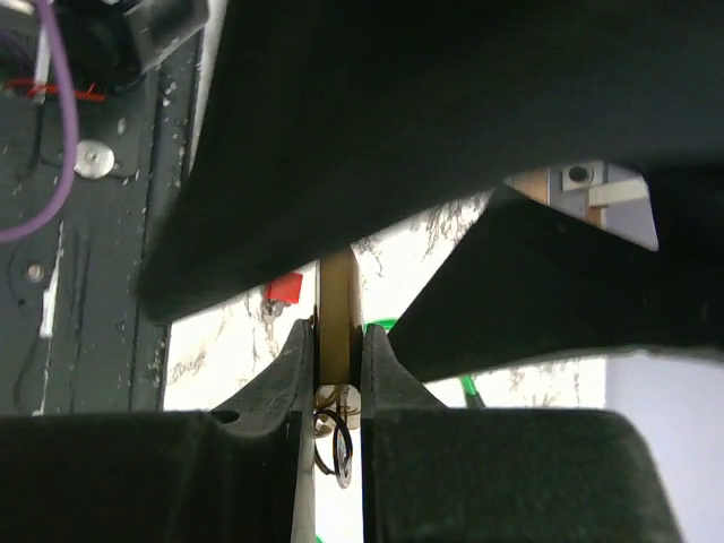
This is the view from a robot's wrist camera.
- What's the distance from my viewpoint to the spot at pixel (x=622, y=318)?
A) 22.6 cm B) 44.8 cm C) 11.4 cm
- C)
- The spot at pixel (x=37, y=123) is how far from the camera?
A) 34.3 cm B) 141.4 cm C) 69.6 cm D) 16.9 cm
- A)
- Need depth of the spot at pixel (x=239, y=260) from the camera.
A) 4.9 cm B) 7.0 cm C) 14.3 cm D) 10.0 cm
- B)
- Estimate how far from the lens the spot at pixel (x=8, y=232) is.
A) 30.7 cm B) 15.3 cm
- A)
- Tell me by how much the spot at pixel (x=625, y=317) is farther from the camera than the spot at pixel (x=394, y=387).
A) 4.5 cm B) 2.5 cm
- B)
- how far away is the spot at pixel (x=350, y=60) from the camera in this shot
A) 6.2 cm B) 9.0 cm
- A)
